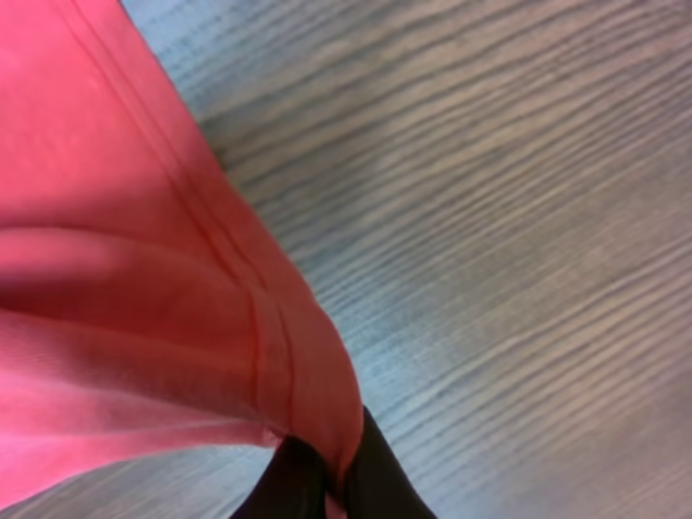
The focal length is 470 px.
How far into the scene is the point at column 476, row 202, counting from the camera? Use a full sentence.
Answer:
The camera sees the point at column 476, row 202 at a depth of 20.9 centimeters.
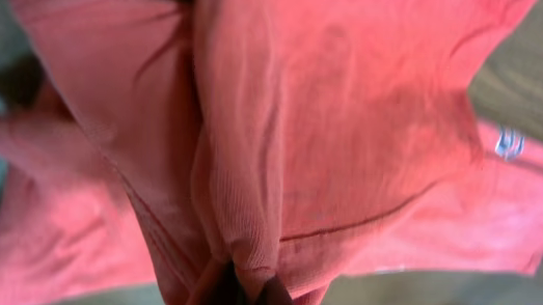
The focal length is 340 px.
How far into the scene is the red shirt located at column 334, row 127, counting from the camera? Use a full sentence.
Answer:
The camera sees the red shirt located at column 334, row 127 at a depth of 20.1 centimeters.
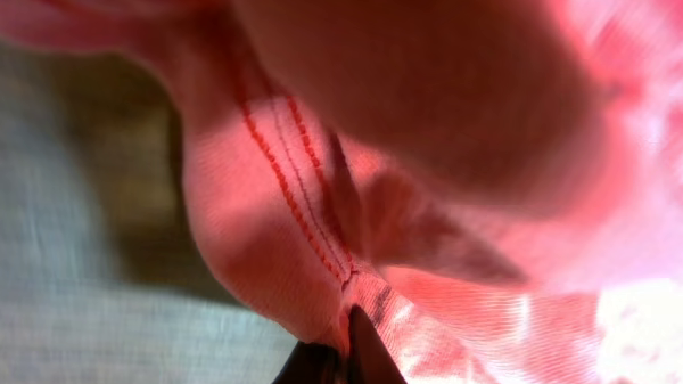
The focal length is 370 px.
How far into the scene is the point at column 123, row 243, counting from the camera? Use a full sentence.
Answer:
The camera sees the point at column 123, row 243 at a depth of 6.7 centimeters.
